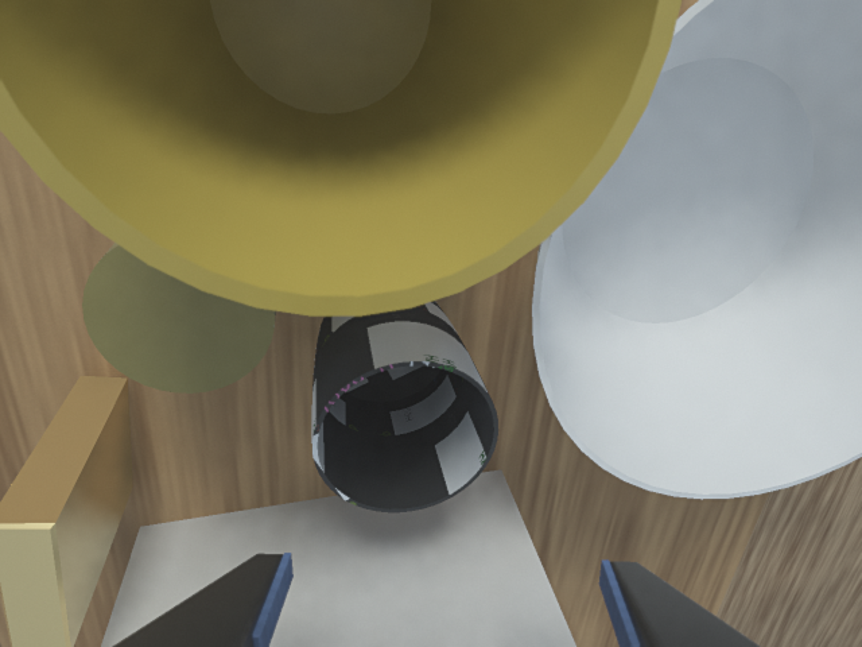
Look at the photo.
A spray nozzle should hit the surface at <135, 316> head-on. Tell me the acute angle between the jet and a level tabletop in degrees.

around 90 deg

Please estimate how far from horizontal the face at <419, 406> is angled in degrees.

around 86 deg

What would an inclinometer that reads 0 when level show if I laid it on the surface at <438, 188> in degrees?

around 82 deg

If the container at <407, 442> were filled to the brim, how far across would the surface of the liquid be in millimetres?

around 43 millimetres

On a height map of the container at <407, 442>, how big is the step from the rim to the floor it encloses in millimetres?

around 45 millimetres

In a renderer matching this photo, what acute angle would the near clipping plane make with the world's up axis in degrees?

around 61 deg

